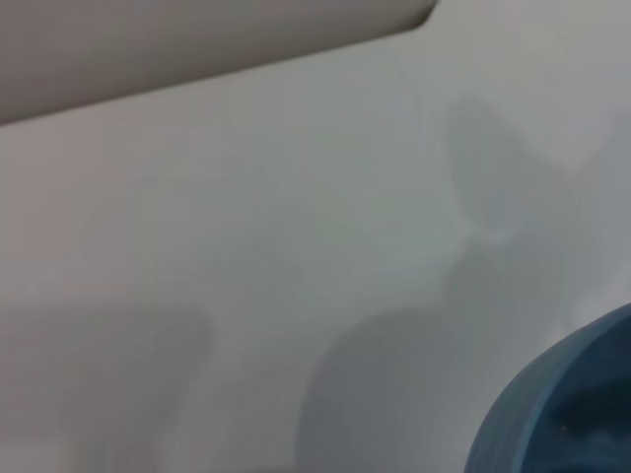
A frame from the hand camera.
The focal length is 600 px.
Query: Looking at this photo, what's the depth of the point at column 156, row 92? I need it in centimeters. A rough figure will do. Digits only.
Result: 34
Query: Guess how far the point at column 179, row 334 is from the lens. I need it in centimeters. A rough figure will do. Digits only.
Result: 27
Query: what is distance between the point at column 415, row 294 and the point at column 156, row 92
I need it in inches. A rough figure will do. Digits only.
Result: 7
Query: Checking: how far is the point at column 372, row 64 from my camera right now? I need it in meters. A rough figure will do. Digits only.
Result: 0.41
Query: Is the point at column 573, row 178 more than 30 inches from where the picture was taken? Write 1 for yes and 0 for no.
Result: 0
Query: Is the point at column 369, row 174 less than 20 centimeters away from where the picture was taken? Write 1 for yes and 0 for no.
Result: 0
